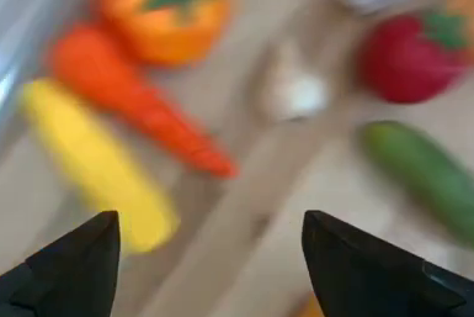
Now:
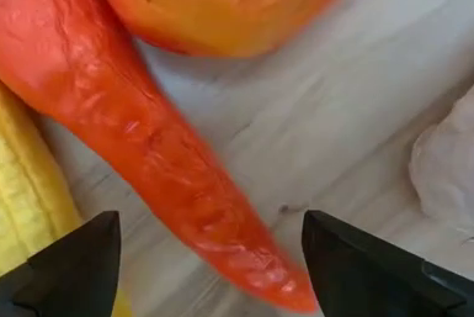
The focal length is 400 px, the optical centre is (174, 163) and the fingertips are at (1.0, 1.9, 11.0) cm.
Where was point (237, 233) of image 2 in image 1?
[197, 143]
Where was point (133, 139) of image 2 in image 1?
[147, 112]
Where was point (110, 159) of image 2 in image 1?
[136, 124]
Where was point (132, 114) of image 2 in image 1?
[144, 101]
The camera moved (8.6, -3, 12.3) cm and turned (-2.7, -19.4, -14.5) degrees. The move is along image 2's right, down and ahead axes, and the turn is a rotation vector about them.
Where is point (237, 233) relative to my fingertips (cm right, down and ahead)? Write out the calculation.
In image 1: (197, 143)
Lens distortion: small
Corrected for the turn = (197, 143) rotated by (2.7, 19.4, 14.5) degrees = (347, 147)
Parallax in x = 347 − 237 = 110 px
Pixels from centre = 347 − 174 = 173 px
Depth = (focal length × move right − pixels from centre × move ahead) ÷ parallax = (400 × 8.6 − 173 × 12.3) ÷ 110 = (3440 − 2127.9) ÷ 110 = 1312.1 ÷ 110 = 11.9 cm
Right of the camera = (x − centre x) × depth ÷ focal length = (237 − 174) × 11.9 ÷ 400 = 1.9 cm
Down from the camera = (y − centre y) × depth ÷ focal length = (233 − 163) × 11.9 ÷ 400 = 2.1 cm
From the fingertips = (right, down, depth) − fingertips = (1.9, 2.1, 11.9) − (1.0, 1.9, 11.0) = (0.9, 0.2, 0.9) cm
Is that point where the fingertips would close? maybe
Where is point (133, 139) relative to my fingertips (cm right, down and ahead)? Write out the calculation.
In image 1: (147, 112)
Lens distortion: small
Corrected for the turn = (147, 112) rotated by (2.7, 19.4, 14.5) degrees = (301, 103)
Parallax in x = 301 − 133 = 168 px
Pixels from centre = 301 − 174 = 127 px
Depth = (focal length × move right − pixels from centre × move ahead) ÷ parallax = (400 × 8.6 − 127 × 12.3) ÷ 168 = (3440 − 1562.1) ÷ 168 = 1877.9 ÷ 168 = 11.2 cm
Right of the camera = (x − centre x) × depth ÷ focal length = (133 − 174) × 11.2 ÷ 400 = -1.1 cm
Down from the camera = (y − centre y) × depth ÷ focal length = (139 − 163) × 11.2 ÷ 400 = -0.7 cm
From the fingertips = (right, down, depth) − fingertips = (-1.1, -0.7, 11.2) − (1.0, 1.9, 11.0) = (-2.1, -2.6, 0.2) cm
Is that point where the fingertips would close? no
